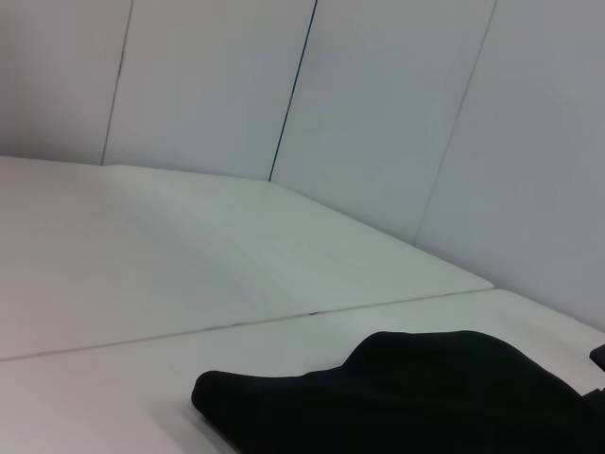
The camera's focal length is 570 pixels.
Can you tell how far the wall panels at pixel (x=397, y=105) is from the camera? 40.8 inches.
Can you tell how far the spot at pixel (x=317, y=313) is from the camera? 23.4 inches.
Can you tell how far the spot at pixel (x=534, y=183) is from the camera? 35.1 inches.
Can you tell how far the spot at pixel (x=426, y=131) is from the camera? 39.4 inches.
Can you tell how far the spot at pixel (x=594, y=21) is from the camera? 32.8 inches.
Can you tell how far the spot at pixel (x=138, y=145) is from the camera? 38.1 inches.
